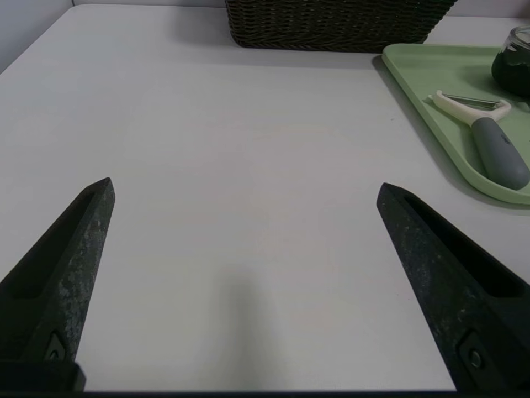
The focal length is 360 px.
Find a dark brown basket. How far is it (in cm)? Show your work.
Position in the image: (327, 25)
Opposite edges: (230, 26), (434, 26)
Span in pixels = 434 - 230 = 204 px
True span ≈ 23.5 cm
Distance from the camera = focal length · true span / span in pixels = 360 · 23.5 / 204 = 41.5 cm
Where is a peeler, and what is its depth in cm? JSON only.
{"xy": [508, 173], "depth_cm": 24.2}
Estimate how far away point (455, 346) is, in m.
0.08
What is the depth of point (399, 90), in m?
0.37
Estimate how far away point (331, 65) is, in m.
0.41
